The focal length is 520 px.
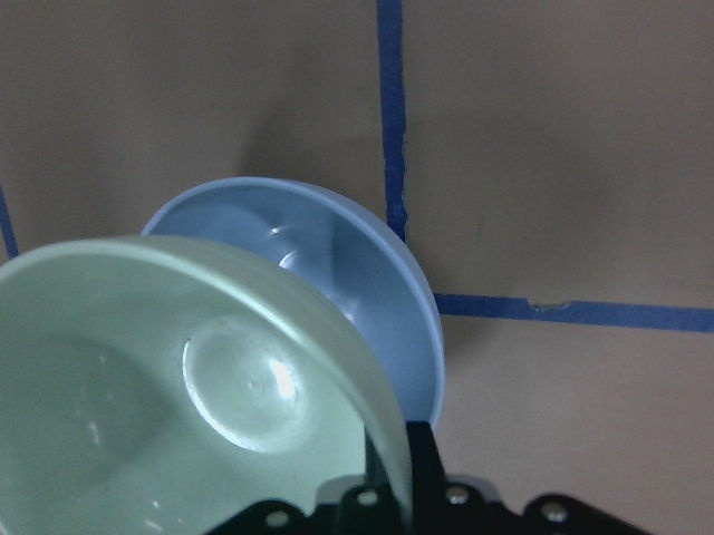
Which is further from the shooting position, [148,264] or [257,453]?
[257,453]

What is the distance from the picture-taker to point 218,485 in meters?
0.19

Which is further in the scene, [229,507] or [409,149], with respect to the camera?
[409,149]

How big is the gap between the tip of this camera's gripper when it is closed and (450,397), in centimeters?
8.8

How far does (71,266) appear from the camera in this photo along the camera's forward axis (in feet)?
0.48

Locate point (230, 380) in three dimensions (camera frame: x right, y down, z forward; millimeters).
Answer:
(-49, 43, 199)

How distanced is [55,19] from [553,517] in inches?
11.53

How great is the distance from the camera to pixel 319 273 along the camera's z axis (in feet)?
0.78

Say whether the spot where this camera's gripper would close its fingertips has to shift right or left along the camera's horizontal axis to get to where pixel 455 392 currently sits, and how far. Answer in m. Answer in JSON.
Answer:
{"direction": "right", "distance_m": 0.033}

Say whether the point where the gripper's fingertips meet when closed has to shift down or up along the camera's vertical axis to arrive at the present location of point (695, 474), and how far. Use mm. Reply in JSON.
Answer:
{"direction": "down", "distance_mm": 29}

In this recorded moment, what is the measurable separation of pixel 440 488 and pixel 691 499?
168mm

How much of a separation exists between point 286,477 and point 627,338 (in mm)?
145

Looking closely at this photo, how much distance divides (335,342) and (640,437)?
16.2 cm

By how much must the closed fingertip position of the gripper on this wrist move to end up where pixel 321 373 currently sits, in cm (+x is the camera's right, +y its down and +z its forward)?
(-2.5, -2.0, 2.4)

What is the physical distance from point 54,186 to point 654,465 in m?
0.33

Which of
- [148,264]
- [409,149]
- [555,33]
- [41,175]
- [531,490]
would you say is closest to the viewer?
[148,264]

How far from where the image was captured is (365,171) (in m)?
0.22

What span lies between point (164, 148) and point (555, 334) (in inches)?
7.86

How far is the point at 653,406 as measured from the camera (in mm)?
212

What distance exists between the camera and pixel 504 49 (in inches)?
7.47

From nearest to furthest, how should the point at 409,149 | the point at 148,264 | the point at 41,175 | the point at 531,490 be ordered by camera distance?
the point at 148,264 < the point at 409,149 < the point at 531,490 < the point at 41,175

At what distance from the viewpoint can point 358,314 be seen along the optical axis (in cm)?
23.8

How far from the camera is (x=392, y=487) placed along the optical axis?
118mm

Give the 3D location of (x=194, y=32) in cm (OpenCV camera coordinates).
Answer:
(-7.3, -10.4, 22.9)

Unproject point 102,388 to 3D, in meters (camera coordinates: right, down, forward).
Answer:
(-0.088, 0.042, 0.178)

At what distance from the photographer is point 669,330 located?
20.1cm
